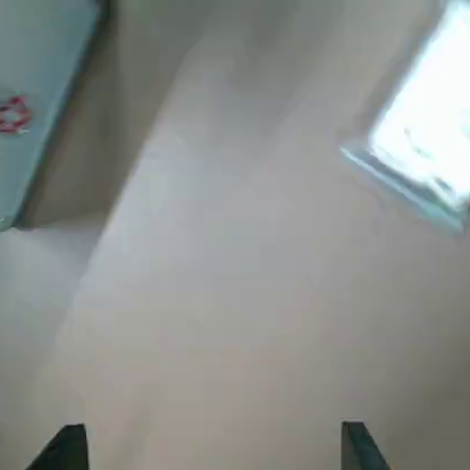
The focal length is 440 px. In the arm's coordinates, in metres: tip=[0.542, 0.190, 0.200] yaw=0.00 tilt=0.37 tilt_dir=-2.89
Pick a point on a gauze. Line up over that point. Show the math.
Gauze: at (467, 100)
Spot straight below the gripper: (324, 295)
Offset right in the picture ≈ 0.086 m
Offset up in the picture ≈ 0.134 m
Picture right, in the arm's axes = (cos(yaw), sin(yaw)) = (cos(0.00), sin(0.00)) = (1.000, 0.000)
Picture up, in the arm's axes = (-sin(yaw), cos(yaw)) = (0.000, 1.000)
Move = offset right * picture right + offset up * picture up = 0.086 * (1.000, 0.000) + 0.134 * (0.000, 1.000) = (0.086, 0.134) m
New position = tip + move = (0.542, 0.190) + (0.086, 0.134) = (0.628, 0.324) m
Distance to move = sqrt(0.086^2 + 0.134^2) = 0.159 m
Lined up to begin with (within 0.02 m)? 0.159 >= 0.02, so no
